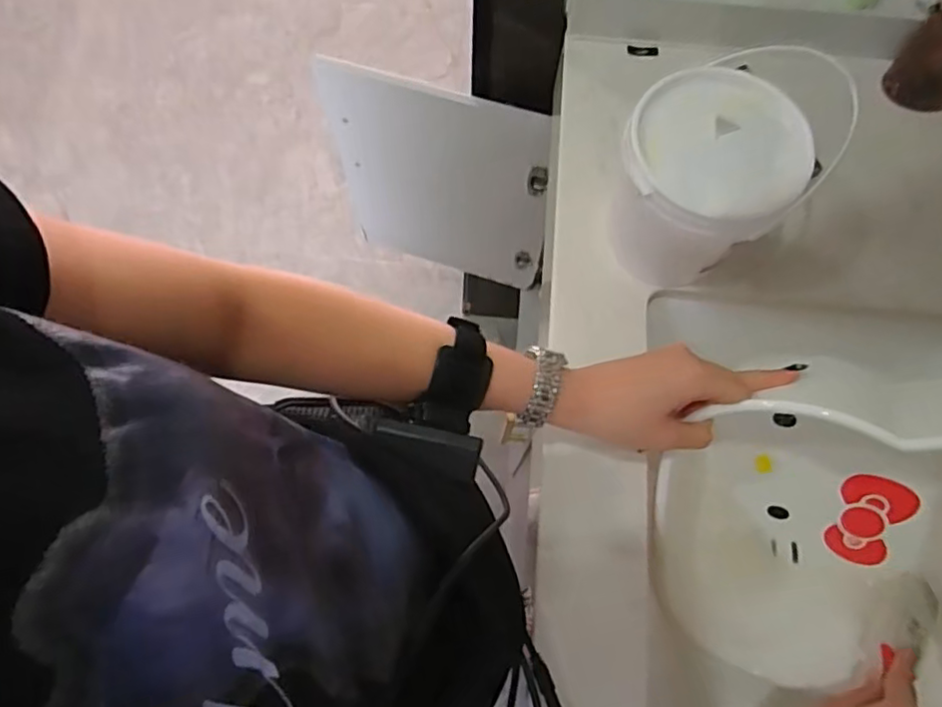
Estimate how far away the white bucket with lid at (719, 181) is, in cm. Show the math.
Opposite edges: (611, 235), (851, 77)
True size ≈ 22.9 cm
Size in the image = sqrt((851 - 611)^2 + (235 - 77)^2) = 287 px
Focal length ≈ 610 px
Depth = focal length * true size / size in the image = 610 * 22.9 / 287 = 48.7 cm
